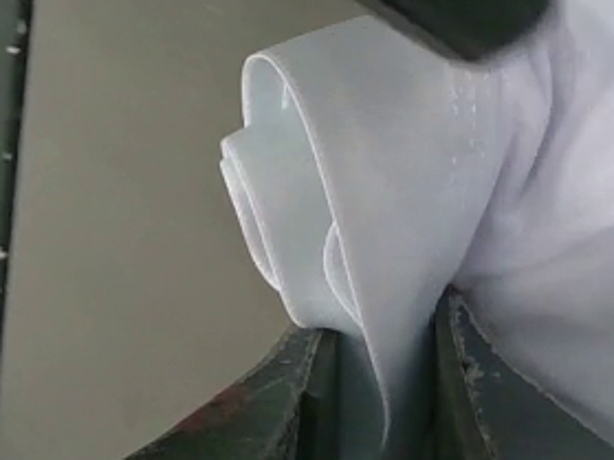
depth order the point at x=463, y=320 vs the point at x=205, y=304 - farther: the point at x=205, y=304
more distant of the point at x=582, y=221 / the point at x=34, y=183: the point at x=34, y=183
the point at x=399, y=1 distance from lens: 2.8 inches
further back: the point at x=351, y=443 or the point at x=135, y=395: the point at x=135, y=395
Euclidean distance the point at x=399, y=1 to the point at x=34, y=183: 5.8 inches
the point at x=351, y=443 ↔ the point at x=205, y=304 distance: 2.9 inches
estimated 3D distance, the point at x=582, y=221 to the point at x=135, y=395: 4.8 inches
